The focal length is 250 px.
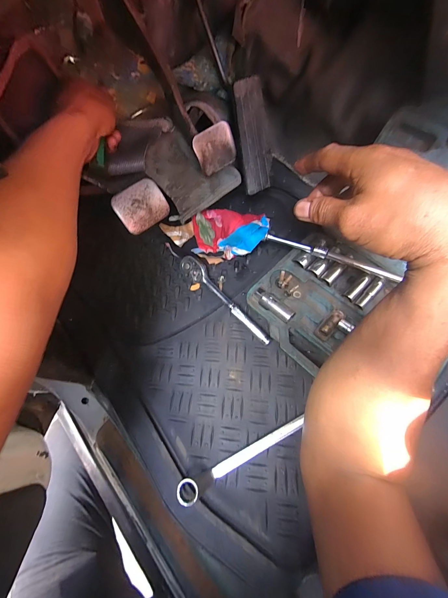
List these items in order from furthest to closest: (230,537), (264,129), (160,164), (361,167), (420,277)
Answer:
(264,129) > (160,164) > (230,537) > (361,167) > (420,277)

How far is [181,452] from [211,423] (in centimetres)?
4.8

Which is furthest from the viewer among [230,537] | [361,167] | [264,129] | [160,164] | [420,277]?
[264,129]

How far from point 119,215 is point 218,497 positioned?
0.345 m

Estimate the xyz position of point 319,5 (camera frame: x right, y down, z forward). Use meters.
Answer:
(0.138, -0.423, 0.363)

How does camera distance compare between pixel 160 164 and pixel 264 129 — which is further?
pixel 264 129

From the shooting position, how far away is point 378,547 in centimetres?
18.3

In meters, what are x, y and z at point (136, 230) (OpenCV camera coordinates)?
(-0.107, -0.083, 0.305)

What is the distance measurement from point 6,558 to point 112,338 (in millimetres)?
241

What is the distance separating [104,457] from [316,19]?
70.1 cm

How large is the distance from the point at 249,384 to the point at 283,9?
0.558 meters

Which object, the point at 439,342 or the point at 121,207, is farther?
the point at 121,207

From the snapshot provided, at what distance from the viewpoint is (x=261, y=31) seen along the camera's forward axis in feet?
1.324

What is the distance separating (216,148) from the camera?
0.329 m

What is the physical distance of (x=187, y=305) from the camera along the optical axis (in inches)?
16.08

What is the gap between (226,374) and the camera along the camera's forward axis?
350 mm

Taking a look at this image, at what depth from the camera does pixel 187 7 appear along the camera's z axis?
39.4 centimetres

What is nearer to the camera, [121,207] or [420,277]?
[420,277]

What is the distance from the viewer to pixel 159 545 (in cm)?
29.6

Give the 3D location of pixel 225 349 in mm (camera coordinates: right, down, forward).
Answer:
(3, 73, 364)

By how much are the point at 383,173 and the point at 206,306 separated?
11.29 inches

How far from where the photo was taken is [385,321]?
0.197m

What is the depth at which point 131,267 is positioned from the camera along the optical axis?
1.389 ft
